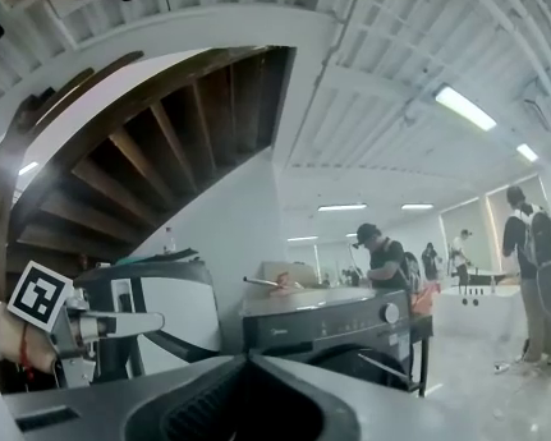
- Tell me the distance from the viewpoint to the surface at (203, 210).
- The distance between the camera and the surface at (203, 210) comes out to 2.0 metres.
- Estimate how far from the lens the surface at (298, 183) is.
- From the lens, the surface at (298, 183) is about 3.6 metres away.
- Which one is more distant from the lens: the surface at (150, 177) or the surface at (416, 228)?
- Of the surface at (150, 177) and the surface at (416, 228), the more remote from the camera is the surface at (416, 228).
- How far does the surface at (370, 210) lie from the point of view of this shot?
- The image puts the surface at (370, 210) at a depth of 4.8 metres.
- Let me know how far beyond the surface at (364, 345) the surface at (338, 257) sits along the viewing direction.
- The surface at (338, 257) is farther from the camera than the surface at (364, 345) by 4.7 metres.
